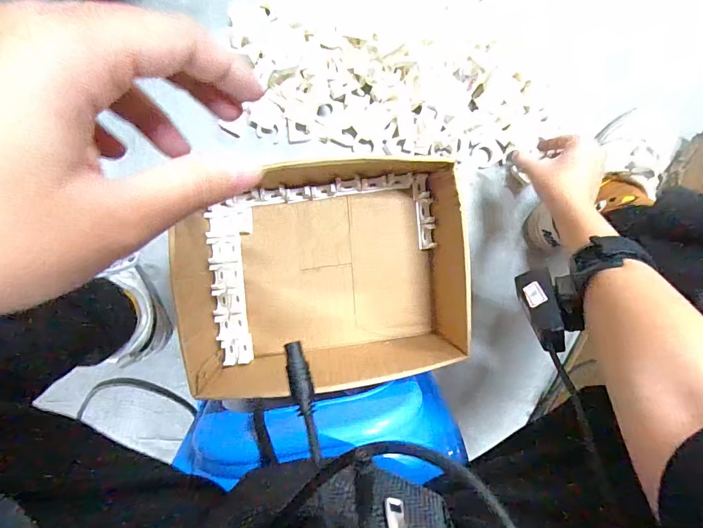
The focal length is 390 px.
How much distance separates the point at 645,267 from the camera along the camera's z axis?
27.8 cm

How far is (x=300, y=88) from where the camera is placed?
1.564 ft

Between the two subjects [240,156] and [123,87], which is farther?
[240,156]

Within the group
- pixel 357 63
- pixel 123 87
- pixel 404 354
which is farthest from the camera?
pixel 404 354

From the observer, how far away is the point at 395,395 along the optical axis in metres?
0.40

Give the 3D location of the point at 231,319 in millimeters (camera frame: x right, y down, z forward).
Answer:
(-152, 70, 497)

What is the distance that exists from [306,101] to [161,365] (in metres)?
0.40

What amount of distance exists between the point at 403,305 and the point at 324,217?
0.523 feet

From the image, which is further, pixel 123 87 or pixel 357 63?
pixel 357 63

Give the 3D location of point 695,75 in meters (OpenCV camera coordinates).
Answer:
(0.462, -0.253, 0.523)

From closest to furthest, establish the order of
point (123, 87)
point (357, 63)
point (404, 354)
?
point (123, 87) < point (357, 63) < point (404, 354)

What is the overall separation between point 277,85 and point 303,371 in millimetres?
402

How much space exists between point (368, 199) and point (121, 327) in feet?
1.05

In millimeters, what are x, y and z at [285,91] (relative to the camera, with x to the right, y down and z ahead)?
(-81, -211, 478)

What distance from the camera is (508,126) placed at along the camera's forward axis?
501 millimetres

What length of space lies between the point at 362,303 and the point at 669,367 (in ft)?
1.14

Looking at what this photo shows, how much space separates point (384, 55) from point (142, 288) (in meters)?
0.38

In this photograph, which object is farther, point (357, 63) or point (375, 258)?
point (375, 258)

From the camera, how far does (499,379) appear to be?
0.55 metres

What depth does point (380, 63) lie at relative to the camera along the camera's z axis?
0.45 m

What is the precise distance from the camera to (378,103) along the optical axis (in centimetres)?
49.2

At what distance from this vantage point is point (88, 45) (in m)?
0.09

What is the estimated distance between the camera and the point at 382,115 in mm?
494
